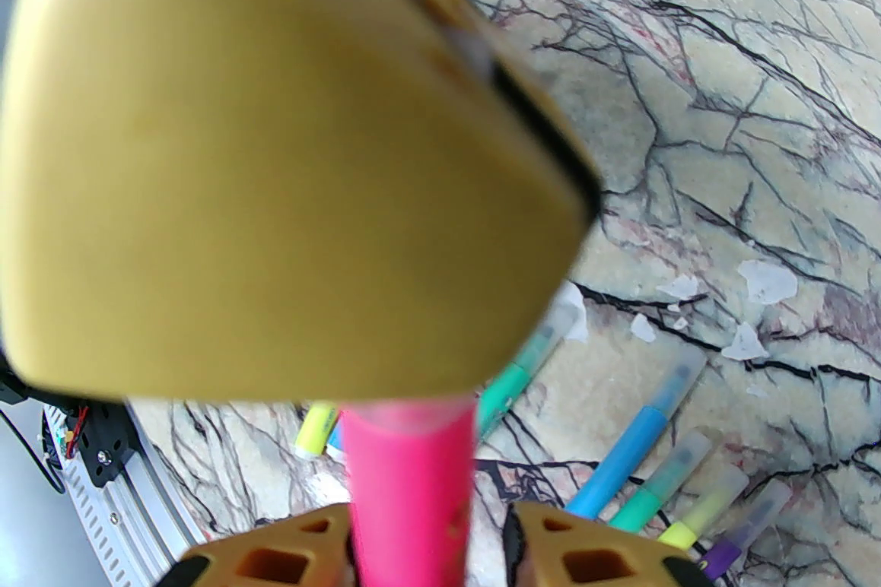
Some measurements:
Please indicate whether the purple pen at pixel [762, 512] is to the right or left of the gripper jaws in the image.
right
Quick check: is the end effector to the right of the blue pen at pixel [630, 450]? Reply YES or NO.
NO
